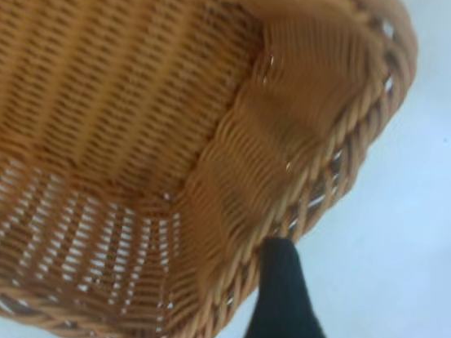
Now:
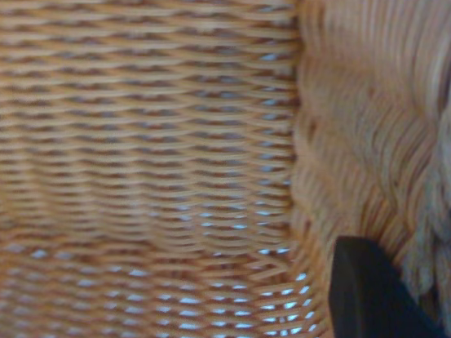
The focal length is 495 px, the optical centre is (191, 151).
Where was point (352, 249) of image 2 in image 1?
on the gripper
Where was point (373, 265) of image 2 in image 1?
on the gripper
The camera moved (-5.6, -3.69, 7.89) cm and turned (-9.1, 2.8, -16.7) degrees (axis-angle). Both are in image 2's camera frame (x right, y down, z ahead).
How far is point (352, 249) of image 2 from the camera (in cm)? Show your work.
Match in image 1: it moves with the camera, so can't triangulate
Estimated depth ≈ 11.7 cm
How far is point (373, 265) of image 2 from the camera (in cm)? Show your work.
Match in image 1: it moves with the camera, so can't triangulate
Estimated depth ≈ 10.7 cm
